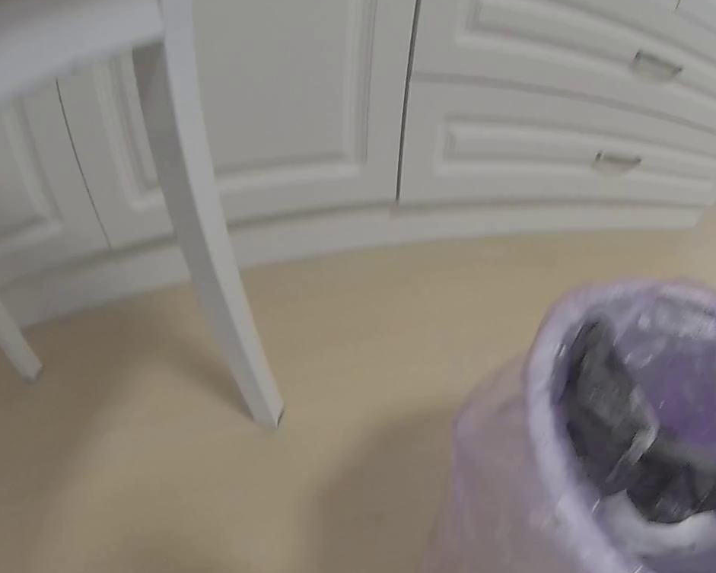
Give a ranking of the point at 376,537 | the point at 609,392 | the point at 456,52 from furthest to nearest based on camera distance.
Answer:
the point at 456,52, the point at 376,537, the point at 609,392

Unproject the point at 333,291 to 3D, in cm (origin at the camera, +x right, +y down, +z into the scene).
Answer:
(-3.5, 0.6, 58.6)

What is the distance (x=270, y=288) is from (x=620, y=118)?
0.622 meters

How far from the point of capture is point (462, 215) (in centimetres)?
65.7

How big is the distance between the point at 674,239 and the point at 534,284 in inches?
19.48

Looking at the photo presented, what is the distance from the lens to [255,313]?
1.828ft

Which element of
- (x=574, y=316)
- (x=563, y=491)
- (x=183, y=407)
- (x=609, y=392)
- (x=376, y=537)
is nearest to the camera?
(x=563, y=491)

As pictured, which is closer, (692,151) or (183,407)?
(183,407)

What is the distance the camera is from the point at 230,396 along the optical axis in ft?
1.479

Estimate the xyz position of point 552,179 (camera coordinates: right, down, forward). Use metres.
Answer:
(0.318, -0.200, 0.633)

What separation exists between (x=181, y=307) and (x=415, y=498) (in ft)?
1.380

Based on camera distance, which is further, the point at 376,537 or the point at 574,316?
the point at 376,537

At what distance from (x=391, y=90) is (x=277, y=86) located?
0.138 metres

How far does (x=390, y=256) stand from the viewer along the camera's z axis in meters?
0.647

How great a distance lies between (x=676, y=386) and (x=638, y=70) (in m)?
0.570

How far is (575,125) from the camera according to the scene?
22.51 inches

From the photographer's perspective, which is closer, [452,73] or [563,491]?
[563,491]

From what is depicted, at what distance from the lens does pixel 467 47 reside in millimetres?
482

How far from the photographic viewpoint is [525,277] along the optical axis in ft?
1.987

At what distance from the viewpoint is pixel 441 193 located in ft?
2.018

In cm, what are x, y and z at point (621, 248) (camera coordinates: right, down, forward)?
(51.6, -10.4, 69.3)

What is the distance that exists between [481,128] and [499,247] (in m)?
0.210

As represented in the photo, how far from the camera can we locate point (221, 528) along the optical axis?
0.330 metres
